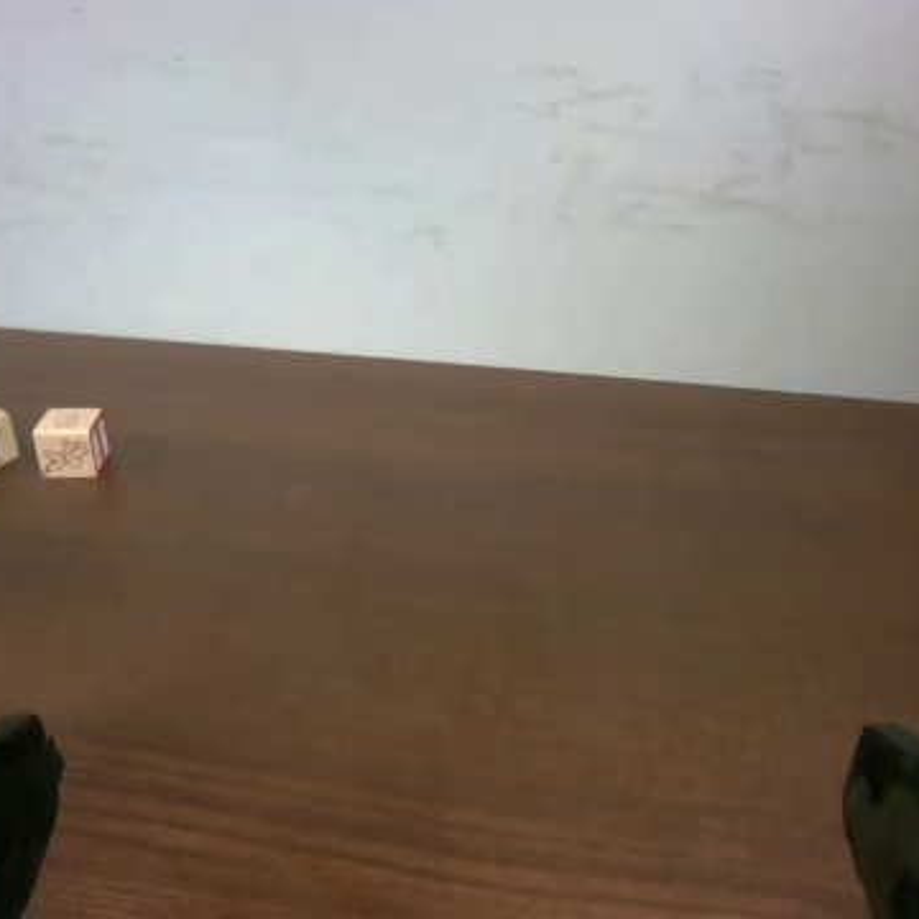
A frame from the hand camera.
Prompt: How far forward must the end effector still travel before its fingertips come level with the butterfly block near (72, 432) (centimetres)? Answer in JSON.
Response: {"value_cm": 34.7}

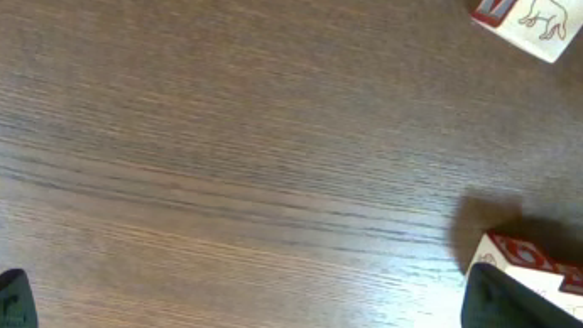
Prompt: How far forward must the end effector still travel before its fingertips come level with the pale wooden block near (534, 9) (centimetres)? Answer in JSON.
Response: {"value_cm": 14.3}

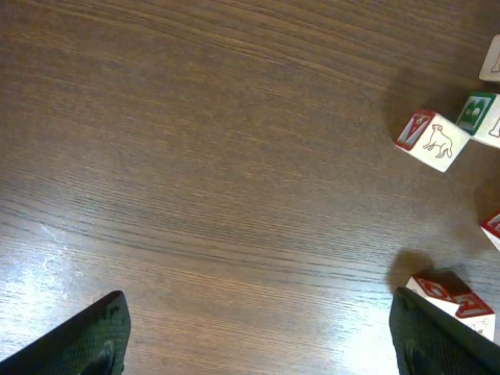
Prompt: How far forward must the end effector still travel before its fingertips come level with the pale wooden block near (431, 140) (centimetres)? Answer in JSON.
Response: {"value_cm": 14.3}

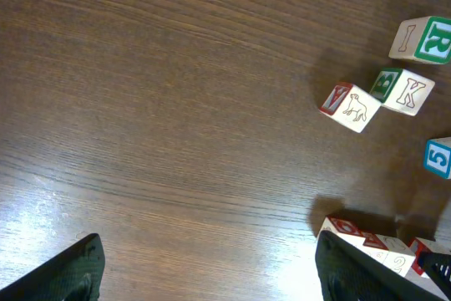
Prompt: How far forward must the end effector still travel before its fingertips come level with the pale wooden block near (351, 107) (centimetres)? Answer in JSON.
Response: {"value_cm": 14.3}

